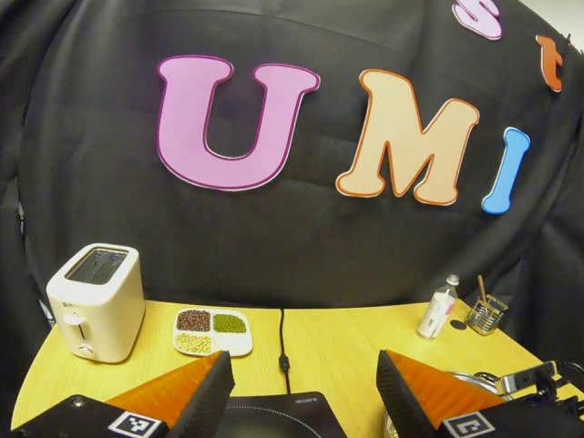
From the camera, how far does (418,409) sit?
76mm

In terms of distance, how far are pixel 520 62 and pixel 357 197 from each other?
0.706 metres

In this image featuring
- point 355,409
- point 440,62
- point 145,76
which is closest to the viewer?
point 355,409

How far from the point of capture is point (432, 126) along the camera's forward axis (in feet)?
1.796

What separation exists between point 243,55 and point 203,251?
0.456 meters

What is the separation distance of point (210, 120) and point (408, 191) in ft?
1.474

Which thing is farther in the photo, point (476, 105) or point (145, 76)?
point (476, 105)

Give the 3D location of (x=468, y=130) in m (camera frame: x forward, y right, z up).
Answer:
(0.566, 0.412, 0.241)

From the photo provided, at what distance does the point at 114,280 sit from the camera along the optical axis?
38.9cm

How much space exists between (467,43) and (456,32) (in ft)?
0.139

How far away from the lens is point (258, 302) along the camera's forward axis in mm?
671

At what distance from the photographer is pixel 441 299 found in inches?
22.18

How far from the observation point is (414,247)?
0.686 meters

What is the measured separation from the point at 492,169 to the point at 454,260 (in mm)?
314

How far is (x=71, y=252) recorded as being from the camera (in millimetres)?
532

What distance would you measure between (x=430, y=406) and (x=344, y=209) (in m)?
0.542

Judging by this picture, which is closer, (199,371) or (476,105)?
(199,371)

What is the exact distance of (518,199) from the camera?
0.702 meters

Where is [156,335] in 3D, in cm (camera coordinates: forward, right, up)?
(47.2, -26.3, -25.0)

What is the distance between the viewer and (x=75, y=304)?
1.025 ft

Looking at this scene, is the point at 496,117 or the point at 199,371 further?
the point at 496,117

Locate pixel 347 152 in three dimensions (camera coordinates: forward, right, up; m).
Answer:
(0.558, 0.109, 0.151)

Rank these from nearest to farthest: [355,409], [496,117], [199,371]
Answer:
[199,371]
[355,409]
[496,117]
